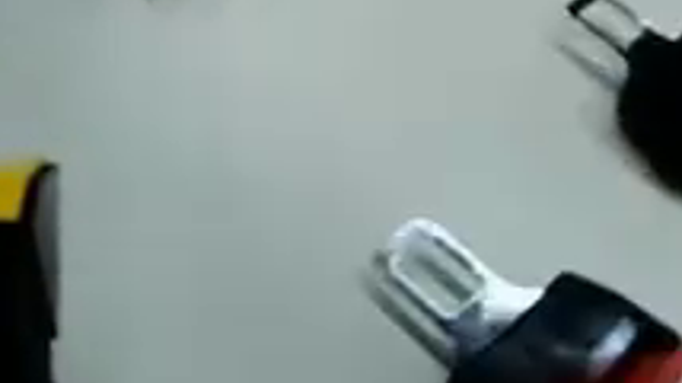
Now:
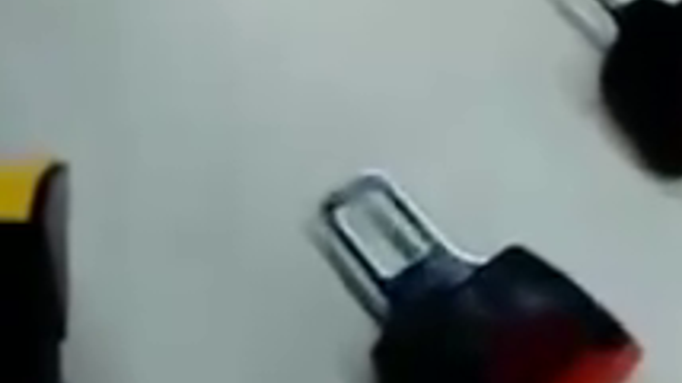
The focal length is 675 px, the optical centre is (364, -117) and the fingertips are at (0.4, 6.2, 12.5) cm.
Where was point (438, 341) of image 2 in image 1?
[506, 369]
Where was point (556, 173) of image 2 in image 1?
[584, 205]
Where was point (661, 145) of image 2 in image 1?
[679, 168]
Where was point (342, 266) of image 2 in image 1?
[401, 312]
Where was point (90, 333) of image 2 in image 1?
out of view
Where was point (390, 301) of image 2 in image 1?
[455, 340]
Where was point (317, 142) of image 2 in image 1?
[352, 197]
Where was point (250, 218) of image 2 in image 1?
[299, 274]
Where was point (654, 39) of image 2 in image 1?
[662, 73]
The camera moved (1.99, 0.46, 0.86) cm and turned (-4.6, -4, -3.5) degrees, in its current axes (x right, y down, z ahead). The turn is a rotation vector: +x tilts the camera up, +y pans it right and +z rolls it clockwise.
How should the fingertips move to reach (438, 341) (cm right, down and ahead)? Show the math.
Match in image 1: (506, 369)
Lens distortion: too large to triangulate
Depth: about 11.6 cm
Right of the camera: about 1.5 cm
Down from the camera: about 9.5 cm
From the fingertips = (right, down, depth) - fingertips = (1.5, 9.5, 11.6) - (0.4, 6.2, 12.5) = (1.1, 3.3, -0.9) cm
Is that point where the fingertips would close? no
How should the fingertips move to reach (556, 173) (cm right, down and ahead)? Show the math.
Match in image 1: (584, 205)
Lens distortion: too large to triangulate
Depth: about 17.9 cm
Right of the camera: about 5.6 cm
Down from the camera: about 8.5 cm
From the fingertips = (right, down, depth) - fingertips = (5.6, 8.5, 17.9) - (0.4, 6.2, 12.5) = (5.2, 2.3, 5.4) cm
Is that point where the fingertips would close? no
